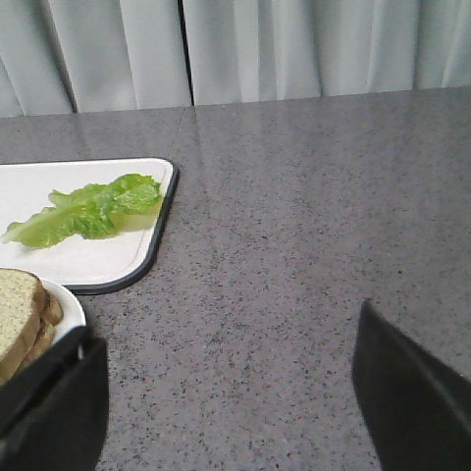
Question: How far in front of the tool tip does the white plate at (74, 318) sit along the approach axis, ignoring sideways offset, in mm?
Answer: Still 231 millimeters.

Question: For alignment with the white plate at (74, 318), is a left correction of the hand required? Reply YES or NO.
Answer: YES

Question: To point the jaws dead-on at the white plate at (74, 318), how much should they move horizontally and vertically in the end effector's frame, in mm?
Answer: Move 117 millimeters left and 132 millimeters down.

